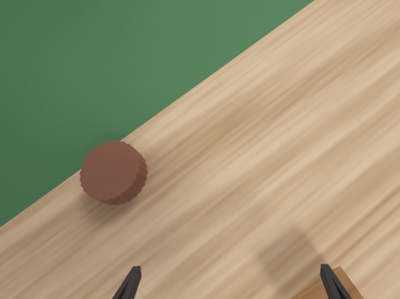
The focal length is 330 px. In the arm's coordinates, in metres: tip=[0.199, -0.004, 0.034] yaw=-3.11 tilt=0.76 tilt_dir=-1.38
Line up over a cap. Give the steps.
Cap: at (114, 173)
Where the gripper would land, going straight down: (243, 274)
Error right in the picture ≈ -0.072 m
Error up in the picture ≈ 0.055 m
Picture right, in the arm's axes = (cos(yaw), sin(yaw)) = (cos(-3.11), sin(-3.11)) = (-1.000, -0.032)
Picture up, in the arm's axes = (-sin(yaw), cos(yaw)) = (0.032, -1.000)
Move = error right × picture right + error up × picture up = -0.072 × (-1.000, -0.032) + 0.055 × (0.032, -1.000) = (0.074, -0.053) m
Goal = tip + move = (0.199, -0.004) + (0.074, -0.053) = (0.273, -0.057) m
Distance to move = √(0.074² + (-0.053)²) = 0.091 m
Already lined up (within 0.02 m)? 0.091 ≥ 0.02, so no
